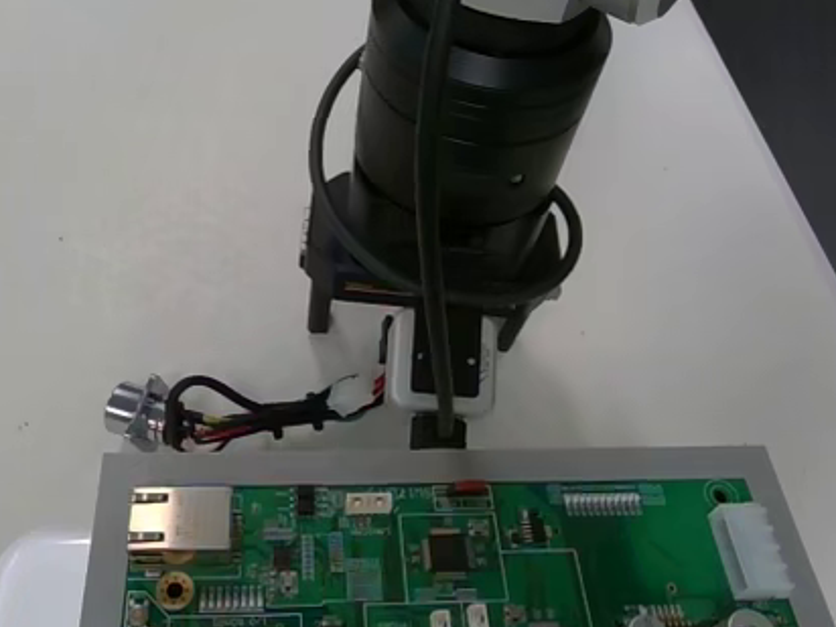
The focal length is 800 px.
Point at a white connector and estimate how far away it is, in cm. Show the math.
Pixel: (749, 548)
Edges: (735, 504), (765, 597)
Size in the image = √((765 − 735)² + (597 − 504)²) = 98 px
Actual size ≈ 2.4 cm
Distance = focal length × actual size / size in the image = 800 × 2.4 / 98 = 19.6 cm
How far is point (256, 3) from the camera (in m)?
0.601
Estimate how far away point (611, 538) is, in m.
0.212
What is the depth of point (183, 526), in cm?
19.3
